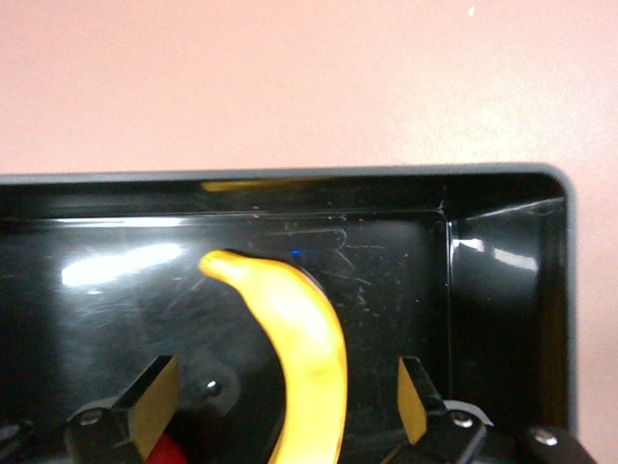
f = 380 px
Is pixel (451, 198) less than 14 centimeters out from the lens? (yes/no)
No
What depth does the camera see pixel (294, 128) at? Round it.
23 centimeters
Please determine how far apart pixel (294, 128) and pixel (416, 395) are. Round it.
17 centimeters
